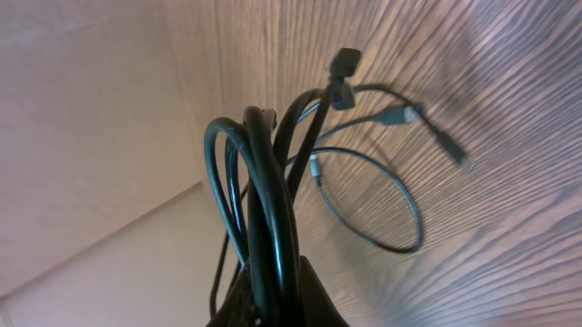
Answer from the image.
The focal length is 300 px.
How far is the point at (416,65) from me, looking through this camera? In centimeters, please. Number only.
21.1
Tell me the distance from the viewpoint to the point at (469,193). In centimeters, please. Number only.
23.4
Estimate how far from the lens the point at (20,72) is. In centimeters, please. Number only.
42.0
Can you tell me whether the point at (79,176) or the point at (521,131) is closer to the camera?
point at (521,131)
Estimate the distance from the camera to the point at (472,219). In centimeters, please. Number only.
24.6
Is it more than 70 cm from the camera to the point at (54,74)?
No
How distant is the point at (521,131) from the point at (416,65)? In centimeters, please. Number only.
7.9
